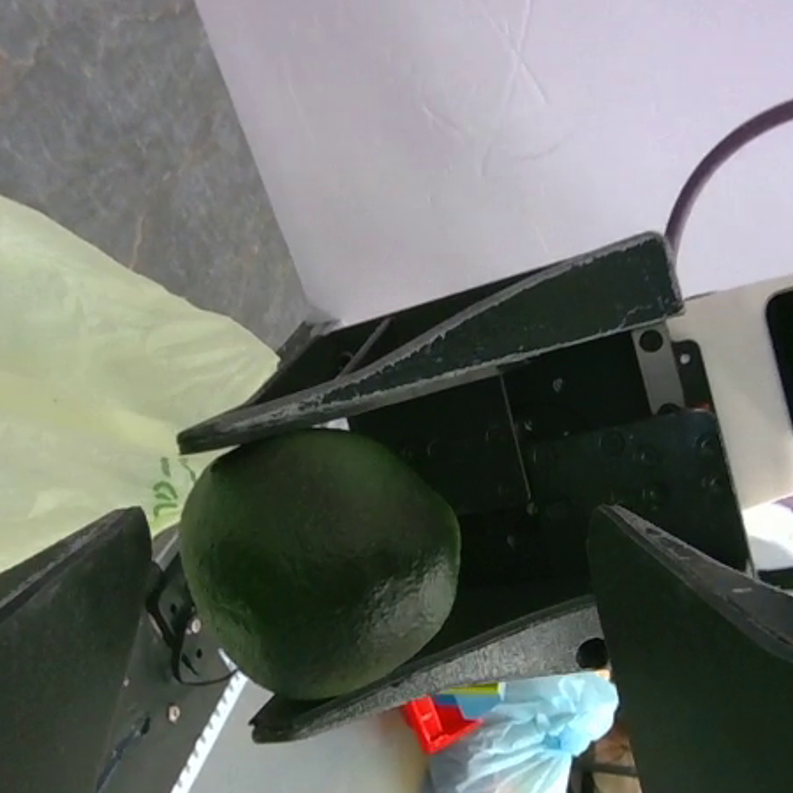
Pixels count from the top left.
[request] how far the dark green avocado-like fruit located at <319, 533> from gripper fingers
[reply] 1.2cm.
